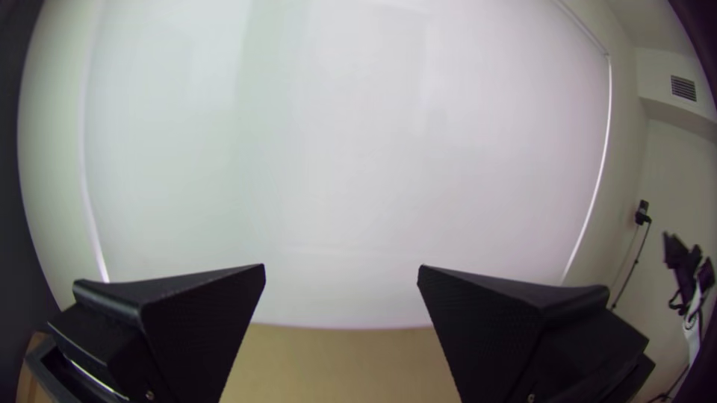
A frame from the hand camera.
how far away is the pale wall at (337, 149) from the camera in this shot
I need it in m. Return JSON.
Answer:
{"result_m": 0.531}
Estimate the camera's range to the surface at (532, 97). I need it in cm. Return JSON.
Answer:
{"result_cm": 55.2}
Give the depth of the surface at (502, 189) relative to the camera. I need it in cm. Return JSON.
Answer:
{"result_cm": 63.0}
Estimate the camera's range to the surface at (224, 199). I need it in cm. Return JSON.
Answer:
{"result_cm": 52.6}
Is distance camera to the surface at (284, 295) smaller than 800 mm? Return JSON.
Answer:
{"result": true}
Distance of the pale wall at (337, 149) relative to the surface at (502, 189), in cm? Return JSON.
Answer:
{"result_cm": 47.9}
